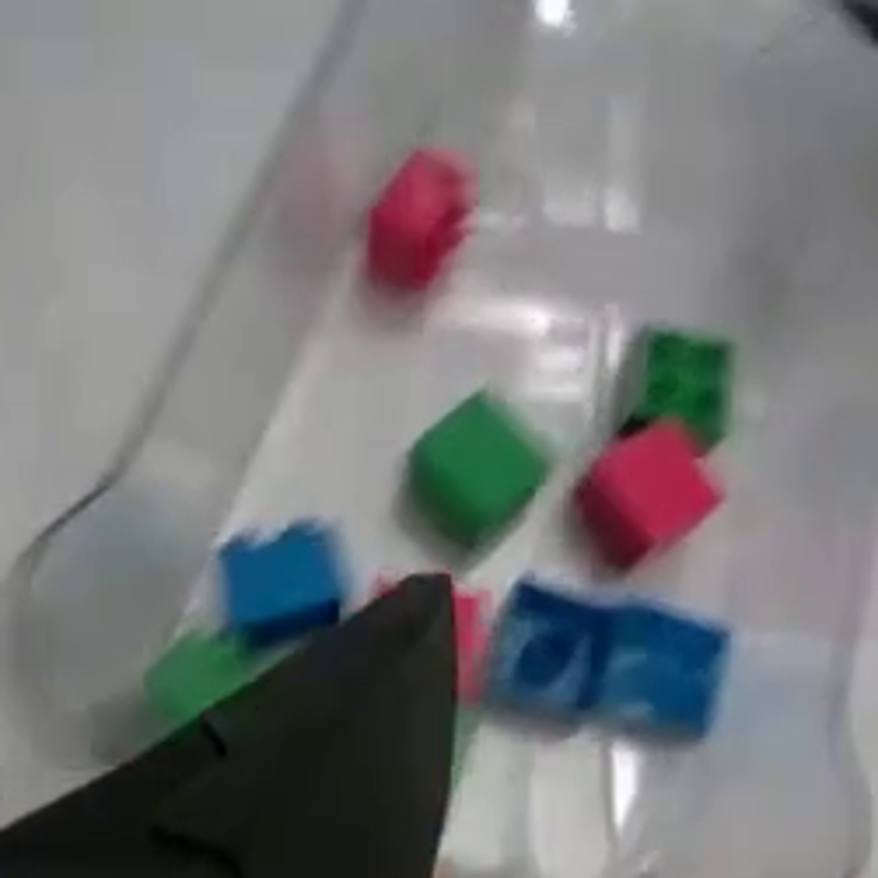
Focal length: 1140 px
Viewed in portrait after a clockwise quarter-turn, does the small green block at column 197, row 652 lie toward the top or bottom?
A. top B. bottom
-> A
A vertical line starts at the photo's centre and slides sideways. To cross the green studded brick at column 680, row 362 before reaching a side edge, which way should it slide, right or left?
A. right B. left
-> A
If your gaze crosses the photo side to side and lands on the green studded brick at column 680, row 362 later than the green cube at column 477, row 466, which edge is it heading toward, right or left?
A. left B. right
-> B
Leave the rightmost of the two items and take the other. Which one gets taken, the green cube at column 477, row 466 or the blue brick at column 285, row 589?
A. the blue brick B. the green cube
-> A
